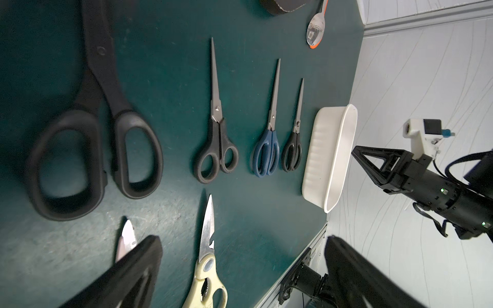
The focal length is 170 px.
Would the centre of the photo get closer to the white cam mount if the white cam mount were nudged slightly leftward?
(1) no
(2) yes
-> 2
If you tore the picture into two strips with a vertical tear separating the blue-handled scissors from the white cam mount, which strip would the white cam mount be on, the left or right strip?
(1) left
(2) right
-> 2
